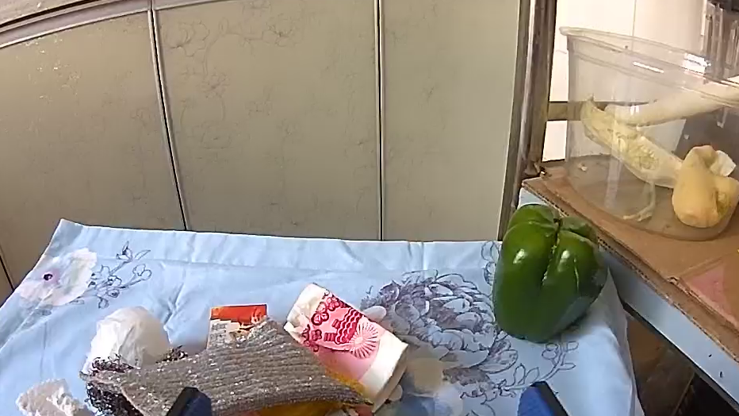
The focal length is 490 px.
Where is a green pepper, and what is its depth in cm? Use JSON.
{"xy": [550, 272], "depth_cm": 29.2}
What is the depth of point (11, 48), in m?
0.600
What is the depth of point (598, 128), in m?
0.461
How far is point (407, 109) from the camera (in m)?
0.918
